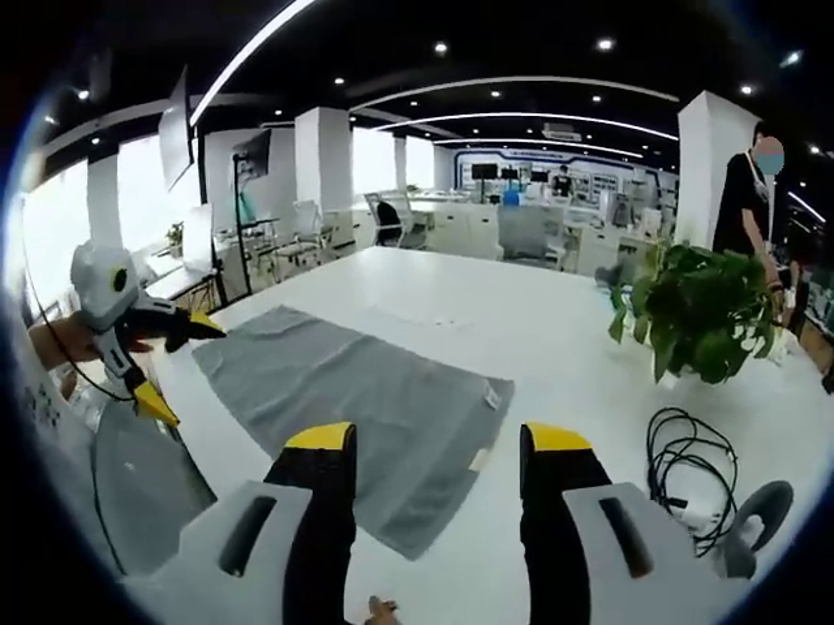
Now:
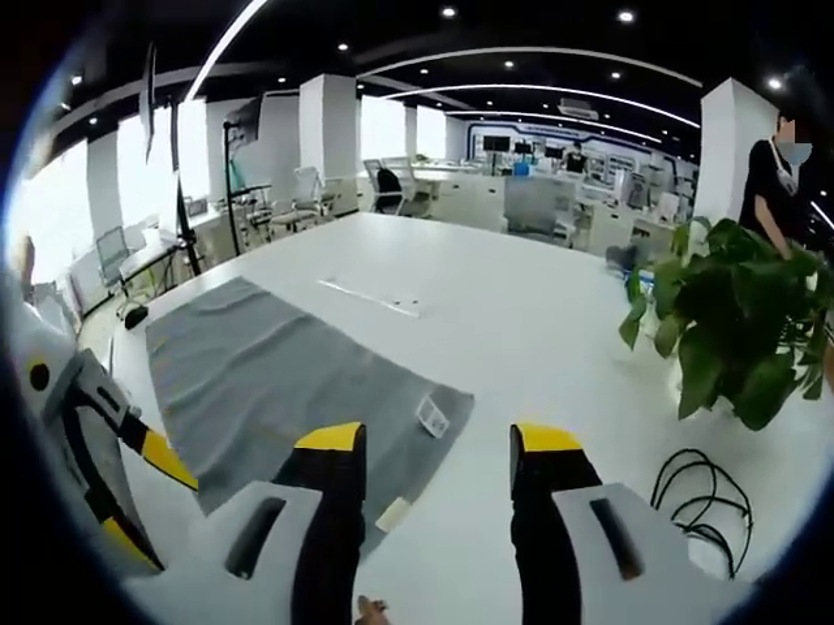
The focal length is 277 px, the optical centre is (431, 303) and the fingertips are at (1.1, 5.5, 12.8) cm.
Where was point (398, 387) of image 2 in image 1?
[459, 381]
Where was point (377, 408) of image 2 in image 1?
[447, 397]
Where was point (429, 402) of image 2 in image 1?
[488, 386]
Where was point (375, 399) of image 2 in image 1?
[445, 391]
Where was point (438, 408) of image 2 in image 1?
[493, 390]
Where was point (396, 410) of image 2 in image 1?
[462, 397]
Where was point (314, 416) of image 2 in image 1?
[403, 407]
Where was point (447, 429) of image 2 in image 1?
[499, 404]
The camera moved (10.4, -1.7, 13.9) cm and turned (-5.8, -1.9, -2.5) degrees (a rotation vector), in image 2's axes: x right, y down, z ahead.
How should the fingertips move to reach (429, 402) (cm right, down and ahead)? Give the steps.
Same point in image 1: (488, 386)
Lens distortion: small
Corrected for the turn = (488, 386) rotated by (5.8, 1.9, 2.5) degrees = (493, 359)
Disparity in x = 493 − 429 = 64 px
Pixels from centre = 493 − 431 = 62 px
Depth = (focal length × move right − pixels from centre × move ahead) / disparity = (277 × 10.4 − 62 × 13.9) / 64 = (2880.8 − 861.8) / 64 = 2019 / 64 = 31.5 cm
Right of the camera ≈ -0.2 cm
Down from the camera ≈ 11.9 cm
From the fingertips = (right, down, depth) − fingertips = (-0.2, 11.9, 31.5) − (1.1, 5.5, 12.8) = (-1.3, 6.4, 18.7) cm
Between the fingers? no
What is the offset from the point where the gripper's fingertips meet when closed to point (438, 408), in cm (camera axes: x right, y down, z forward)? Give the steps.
Same point in image 1: (493, 390)
Lens distortion: small
Corrected for the turn = (493, 390) rotated by (5.8, 1.9, 2.5) degrees = (498, 363)
Disparity in x = 498 − 438 = 60 px
Pixels from centre = 498 − 431 = 67 px
Depth = (focal length × move right − pixels from centre × move ahead) / disparity = (277 × 10.4 − 67 × 13.9) / 60 = (2880.8 − 931.3) / 60 = 1949.5 / 60 = 32.5 cm
Right of the camera ≈ 0.9 cm
Down from the camera ≈ 13.0 cm
From the fingertips = (right, down, depth) − fingertips = (0.9, 13.0, 32.5) − (1.1, 5.5, 12.8) = (-0.2, 7.5, 19.7) cm
Between the fingers? no
